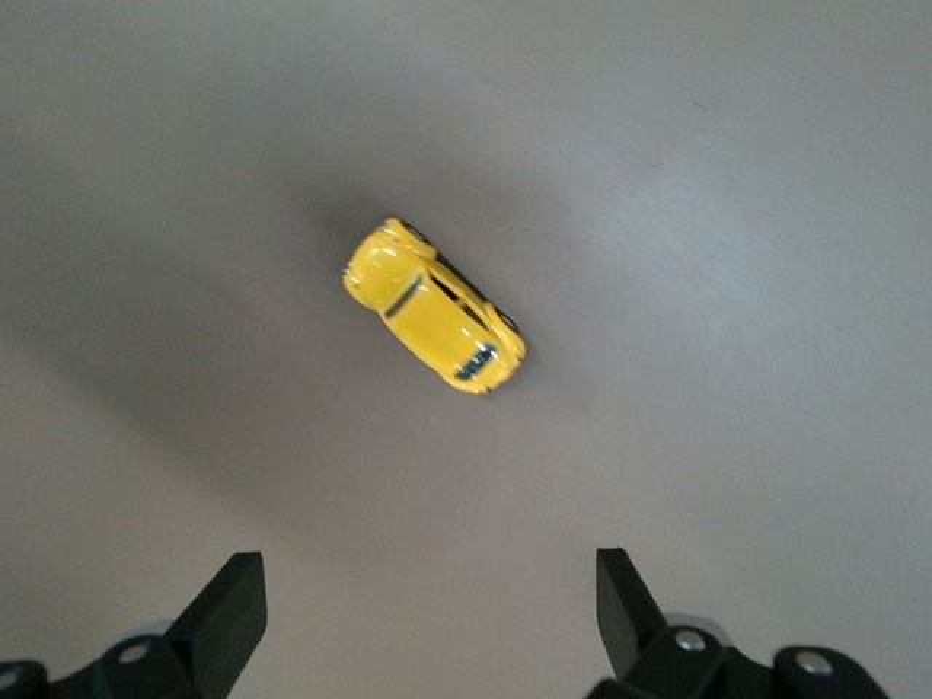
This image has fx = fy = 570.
* **gripper opening for the car:** 0.046m.
